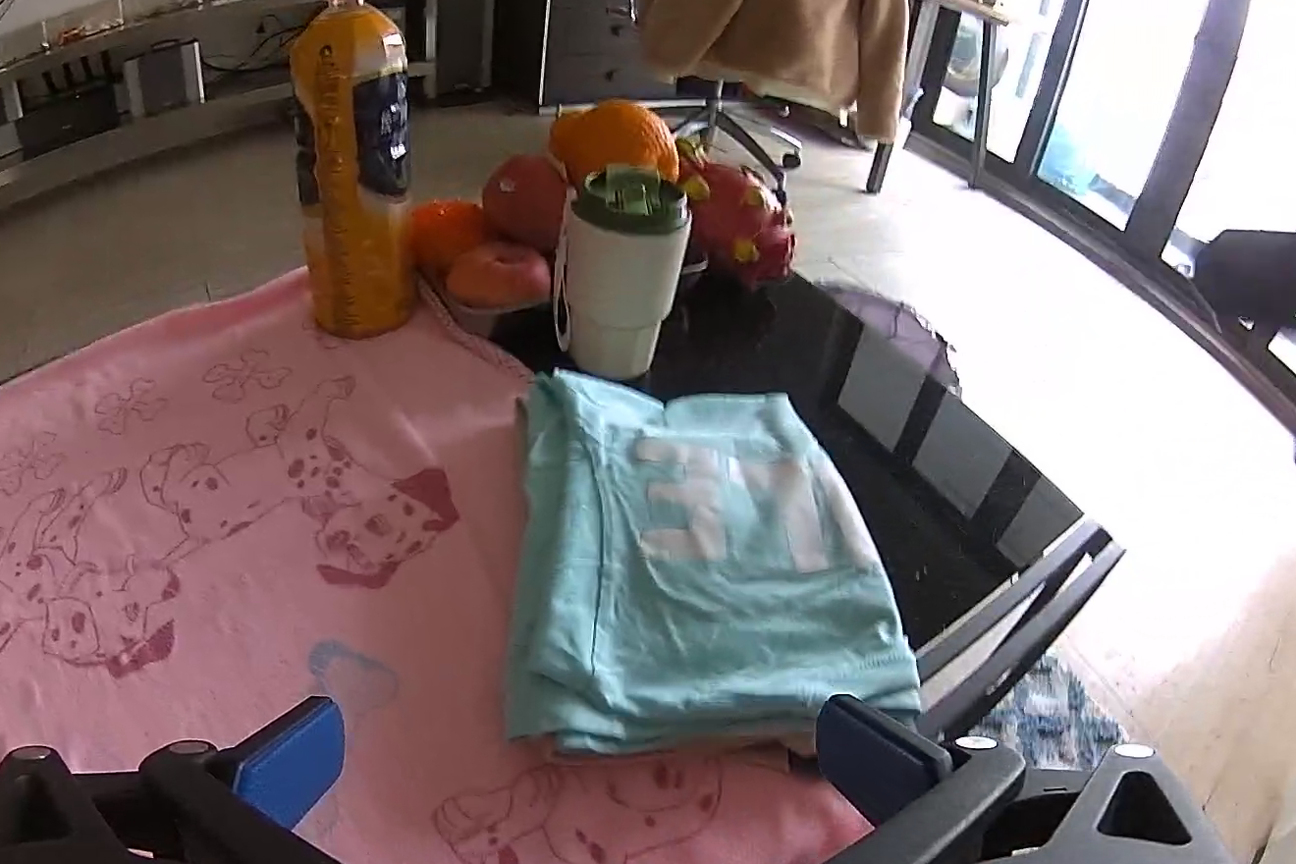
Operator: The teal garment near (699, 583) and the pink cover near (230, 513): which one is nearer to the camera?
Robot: The teal garment
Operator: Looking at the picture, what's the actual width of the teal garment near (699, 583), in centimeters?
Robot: 20.5 cm
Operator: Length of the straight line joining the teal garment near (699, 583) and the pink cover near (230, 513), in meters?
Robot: 0.301 m
